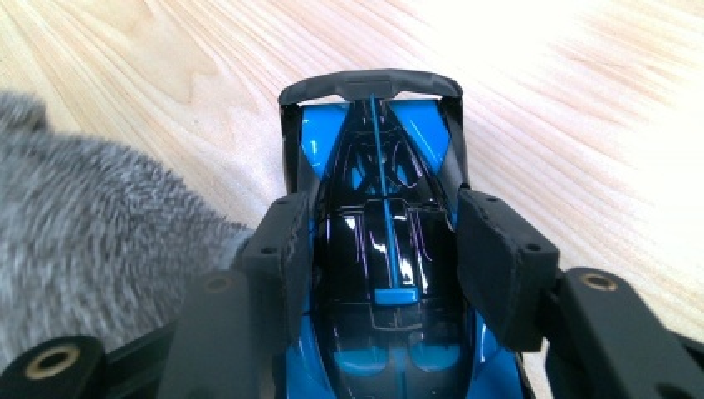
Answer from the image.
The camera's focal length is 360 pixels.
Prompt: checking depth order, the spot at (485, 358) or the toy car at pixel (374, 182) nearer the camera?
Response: spot at (485, 358)

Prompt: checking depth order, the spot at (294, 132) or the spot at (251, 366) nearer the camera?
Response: spot at (251, 366)

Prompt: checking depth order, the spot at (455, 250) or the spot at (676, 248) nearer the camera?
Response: spot at (455, 250)

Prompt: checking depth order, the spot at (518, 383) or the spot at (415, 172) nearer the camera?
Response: spot at (518, 383)

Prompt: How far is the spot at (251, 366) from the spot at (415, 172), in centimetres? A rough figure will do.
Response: 8

